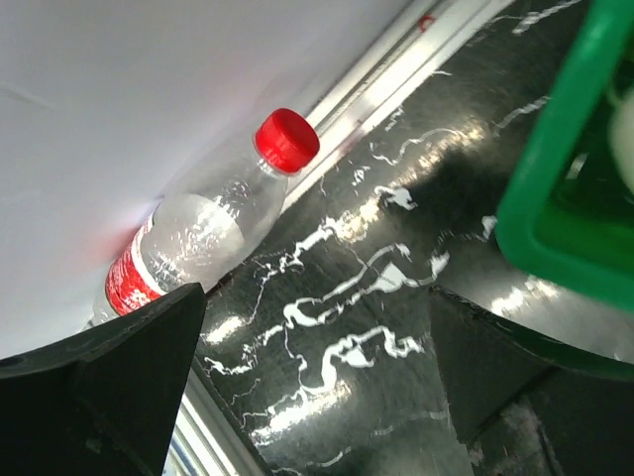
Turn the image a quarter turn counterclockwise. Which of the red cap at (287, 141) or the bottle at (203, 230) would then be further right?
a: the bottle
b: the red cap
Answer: a
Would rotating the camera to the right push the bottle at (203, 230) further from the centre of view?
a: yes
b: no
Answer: a
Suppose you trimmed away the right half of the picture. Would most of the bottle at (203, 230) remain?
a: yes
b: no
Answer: a
